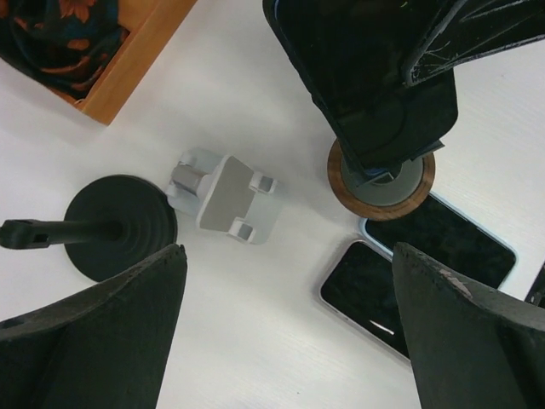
After a pan to centre the phone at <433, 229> that stops halfway, on which side of centre does the phone remain, right or left?
a. right
b. left
a
To move the phone toward the frame edge it is already nearest, should the wrist yaw right or left?
a. left
b. right
a
Suppose the wood-based round stand at <363, 209> moved straight down the image without any sideways drift. Would it end up in the left half of the frame?
a. no
b. yes
a
